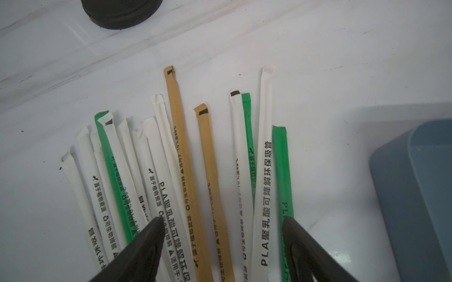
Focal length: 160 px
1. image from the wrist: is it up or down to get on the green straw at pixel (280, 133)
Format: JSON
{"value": "up"}
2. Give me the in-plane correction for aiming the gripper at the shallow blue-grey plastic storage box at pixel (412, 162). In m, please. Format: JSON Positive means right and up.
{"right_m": 0.120, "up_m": 0.029}
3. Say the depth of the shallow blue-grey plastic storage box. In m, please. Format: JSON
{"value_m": 0.101}
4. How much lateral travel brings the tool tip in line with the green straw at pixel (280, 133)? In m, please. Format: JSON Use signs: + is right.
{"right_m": 0.054}
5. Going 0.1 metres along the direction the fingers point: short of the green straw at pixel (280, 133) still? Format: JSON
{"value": false}
